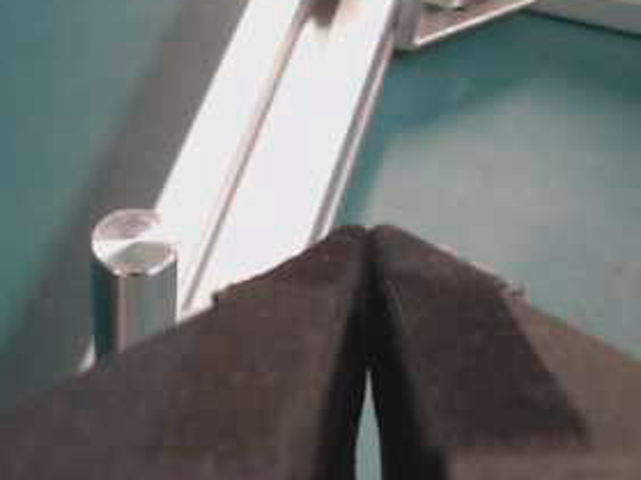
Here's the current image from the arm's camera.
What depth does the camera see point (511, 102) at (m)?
0.34
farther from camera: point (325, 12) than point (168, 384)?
yes
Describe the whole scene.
A long, pale metal bar with a groove along it runs diagonally over a blue-green surface, with a shiny metal cylinder near its lower end. Two dark gripper fingers reach in from the bottom, and more metal parts are partly visible at the top right. The picture is somewhat blurry.
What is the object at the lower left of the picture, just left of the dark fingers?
It is a shiny, upright metal cylinder with a flat round top.
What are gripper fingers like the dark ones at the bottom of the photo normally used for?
Grasping and holding objects
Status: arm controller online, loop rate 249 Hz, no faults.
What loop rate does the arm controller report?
249 Hz
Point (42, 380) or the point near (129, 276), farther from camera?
point (42, 380)
